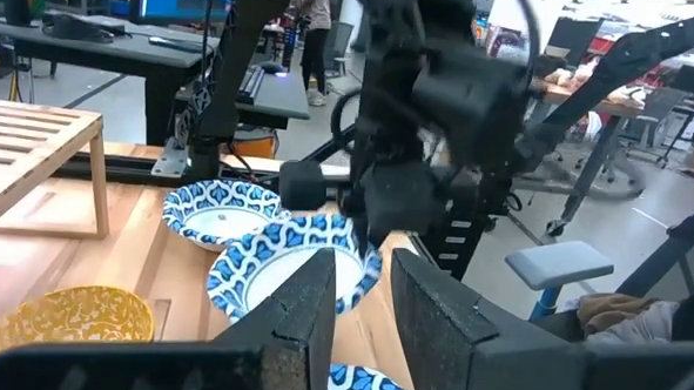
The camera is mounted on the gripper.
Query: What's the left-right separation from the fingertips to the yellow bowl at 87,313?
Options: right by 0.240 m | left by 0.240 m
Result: left by 0.240 m
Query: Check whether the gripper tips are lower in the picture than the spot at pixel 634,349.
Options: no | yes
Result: no
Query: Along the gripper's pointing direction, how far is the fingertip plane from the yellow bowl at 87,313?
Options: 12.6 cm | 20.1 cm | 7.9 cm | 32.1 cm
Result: 20.1 cm
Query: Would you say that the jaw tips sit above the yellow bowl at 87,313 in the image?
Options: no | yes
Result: yes
